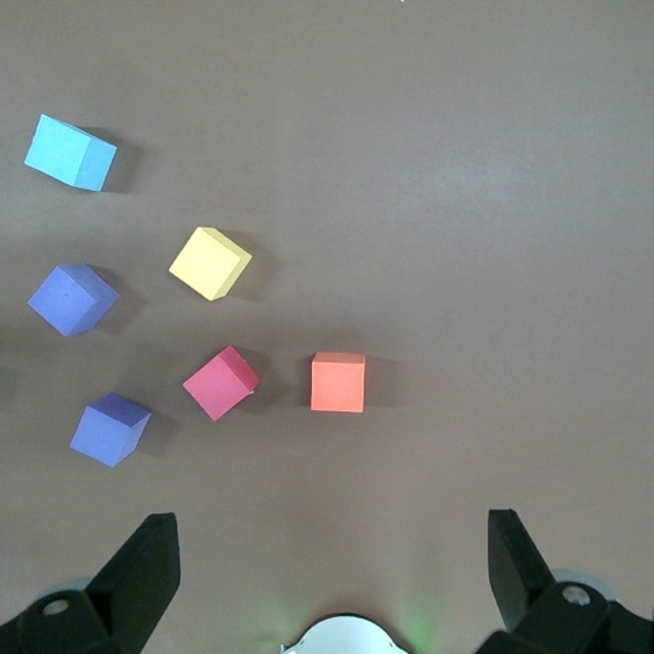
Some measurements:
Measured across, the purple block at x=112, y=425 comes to 0.07m.
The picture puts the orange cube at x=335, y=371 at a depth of 0.62m.
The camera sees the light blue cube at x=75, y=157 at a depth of 0.58m.
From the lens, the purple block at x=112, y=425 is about 0.64m away.
